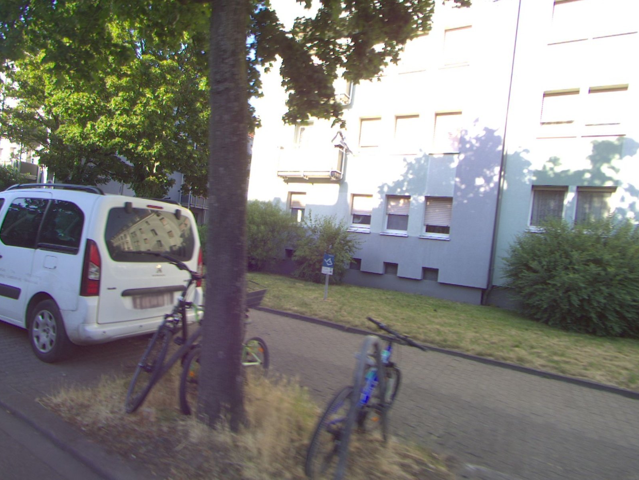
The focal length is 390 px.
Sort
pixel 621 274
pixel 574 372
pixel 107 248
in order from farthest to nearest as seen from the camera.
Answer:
pixel 621 274 > pixel 574 372 > pixel 107 248

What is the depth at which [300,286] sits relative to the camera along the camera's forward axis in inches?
451

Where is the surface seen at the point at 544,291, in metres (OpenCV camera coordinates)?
(5.29, 1.17, 9.56)

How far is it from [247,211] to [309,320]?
484 cm

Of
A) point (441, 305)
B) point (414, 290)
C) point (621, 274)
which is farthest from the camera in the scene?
point (414, 290)

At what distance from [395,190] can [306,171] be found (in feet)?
11.3

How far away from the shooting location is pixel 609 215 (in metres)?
9.94

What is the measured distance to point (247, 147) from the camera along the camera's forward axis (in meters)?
3.00

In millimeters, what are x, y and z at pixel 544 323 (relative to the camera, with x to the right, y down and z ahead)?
(5386, 1932, 9736)

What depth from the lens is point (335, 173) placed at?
48.3 ft

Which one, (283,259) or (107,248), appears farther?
(283,259)

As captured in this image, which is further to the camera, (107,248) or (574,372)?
(574,372)

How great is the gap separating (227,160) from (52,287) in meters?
2.45

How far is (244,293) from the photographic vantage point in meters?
2.91

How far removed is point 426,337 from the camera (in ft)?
22.7

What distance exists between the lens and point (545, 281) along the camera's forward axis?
31.6 feet

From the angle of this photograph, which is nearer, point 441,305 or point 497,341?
point 497,341

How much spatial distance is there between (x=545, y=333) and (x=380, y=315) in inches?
139

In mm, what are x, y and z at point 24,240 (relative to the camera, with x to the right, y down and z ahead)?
(-3177, 4, 4084)

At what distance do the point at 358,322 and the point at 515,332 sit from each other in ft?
10.7

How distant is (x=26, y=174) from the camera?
25239 millimetres

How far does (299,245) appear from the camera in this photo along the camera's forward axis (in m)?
14.0

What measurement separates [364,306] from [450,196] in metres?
5.91
